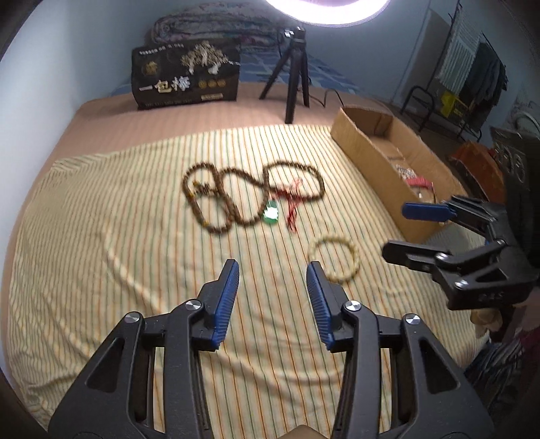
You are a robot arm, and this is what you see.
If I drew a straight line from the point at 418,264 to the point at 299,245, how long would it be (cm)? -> 13.0 centimetres
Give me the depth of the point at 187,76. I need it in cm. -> 34.2 centimetres
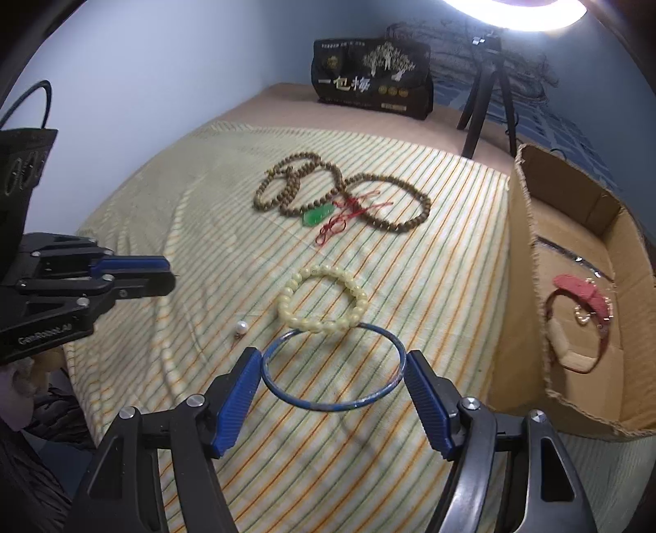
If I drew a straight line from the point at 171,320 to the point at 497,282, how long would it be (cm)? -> 26.1 centimetres
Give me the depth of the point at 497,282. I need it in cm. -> 16.4 centimetres
